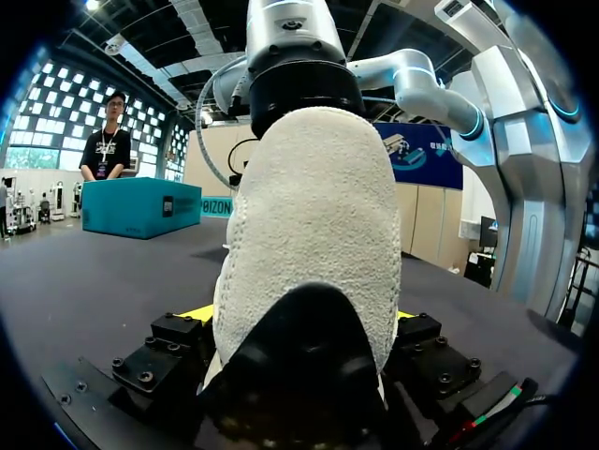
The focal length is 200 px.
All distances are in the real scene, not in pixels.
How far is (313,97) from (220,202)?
5.338 ft

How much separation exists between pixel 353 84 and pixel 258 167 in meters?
0.080

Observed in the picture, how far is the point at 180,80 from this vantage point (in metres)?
3.804

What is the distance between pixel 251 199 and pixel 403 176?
199.5 centimetres

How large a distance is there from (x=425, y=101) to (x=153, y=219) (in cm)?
70.7

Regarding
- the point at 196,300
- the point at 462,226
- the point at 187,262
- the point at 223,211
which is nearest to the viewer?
the point at 196,300

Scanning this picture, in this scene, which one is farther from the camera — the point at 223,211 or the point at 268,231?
the point at 223,211

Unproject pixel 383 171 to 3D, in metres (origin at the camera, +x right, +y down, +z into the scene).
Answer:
(0.029, -0.020, 0.062)

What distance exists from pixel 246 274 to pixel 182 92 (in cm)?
714.5

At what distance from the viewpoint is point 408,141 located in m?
1.595

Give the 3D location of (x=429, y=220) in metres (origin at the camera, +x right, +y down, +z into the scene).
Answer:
(1.701, -0.117, 2.157)

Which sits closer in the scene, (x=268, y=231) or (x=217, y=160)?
(x=268, y=231)

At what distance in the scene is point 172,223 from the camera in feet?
1.561

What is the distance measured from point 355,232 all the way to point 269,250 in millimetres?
25

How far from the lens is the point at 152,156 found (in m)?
5.209

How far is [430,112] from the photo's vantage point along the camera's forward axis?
1.148 feet

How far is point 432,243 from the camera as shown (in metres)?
2.194

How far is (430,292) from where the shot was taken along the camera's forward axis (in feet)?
0.699

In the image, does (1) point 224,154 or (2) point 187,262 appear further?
(1) point 224,154

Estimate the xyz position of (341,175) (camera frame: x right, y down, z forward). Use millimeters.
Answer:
(13, -16, 58)

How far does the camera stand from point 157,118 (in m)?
4.899

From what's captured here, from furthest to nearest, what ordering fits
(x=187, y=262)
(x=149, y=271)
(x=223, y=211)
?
(x=223, y=211) → (x=187, y=262) → (x=149, y=271)

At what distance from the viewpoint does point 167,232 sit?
0.450 meters
